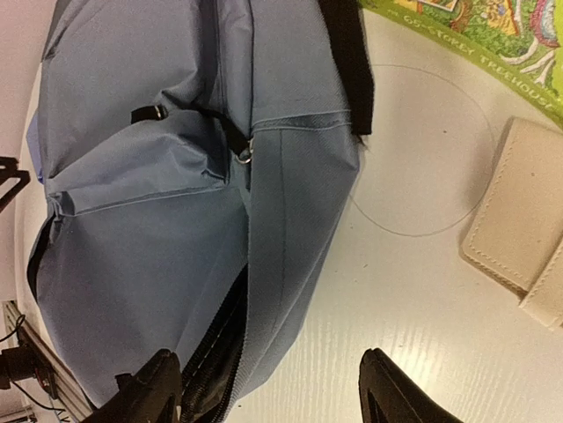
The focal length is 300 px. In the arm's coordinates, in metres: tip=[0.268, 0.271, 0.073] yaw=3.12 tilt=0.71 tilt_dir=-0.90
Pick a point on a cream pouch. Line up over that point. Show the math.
Cream pouch: at (519, 229)
Where the gripper would land: (346, 310)
Gap right in the picture: about 0.089 m
Gap up in the picture: about 0.044 m
Picture right, in the arm's axes = (cos(yaw), sin(yaw)) = (cos(3.12), sin(3.12)) = (-1.000, 0.022)
Picture up, in the arm's axes = (-sin(yaw), cos(yaw)) = (-0.022, -1.000)
Move = gap right * picture right + gap up * picture up = 0.089 * (-1.000, 0.022) + 0.044 * (-0.022, -1.000) = (-0.090, -0.042) m
New position = tip + move = (0.268, 0.271) + (-0.090, -0.042) = (0.178, 0.229) m
Length of the move = sqrt((-0.090)^2 + (-0.042)^2) = 0.099 m
Lined up before the move (within 0.02 m)? 0.099 >= 0.02, so no
